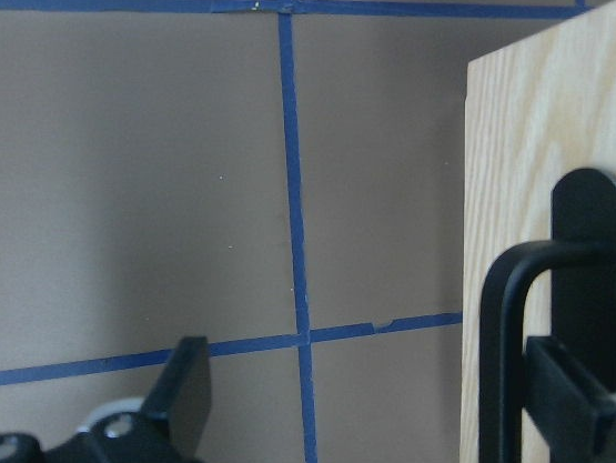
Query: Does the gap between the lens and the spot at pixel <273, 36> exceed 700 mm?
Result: no
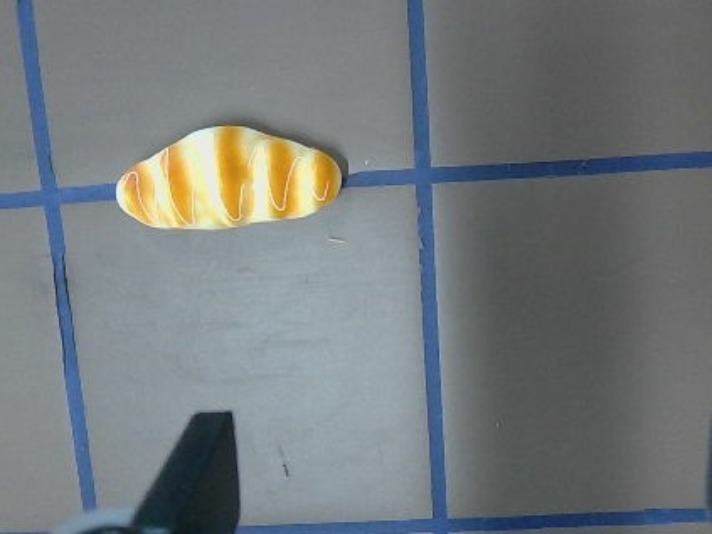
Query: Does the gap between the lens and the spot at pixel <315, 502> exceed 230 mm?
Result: yes
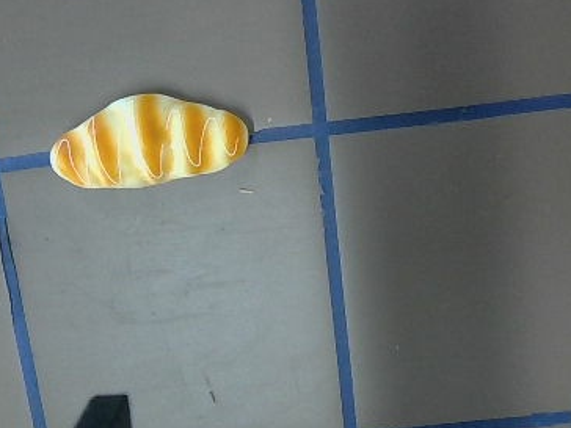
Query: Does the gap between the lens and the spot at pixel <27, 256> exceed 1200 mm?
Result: no
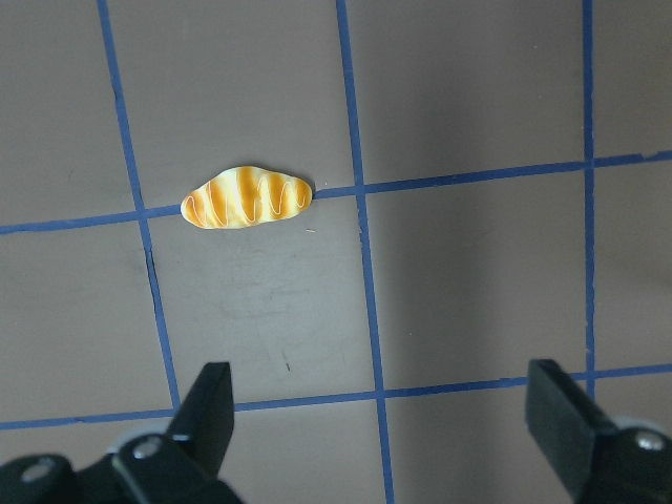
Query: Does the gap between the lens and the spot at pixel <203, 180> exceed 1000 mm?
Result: no
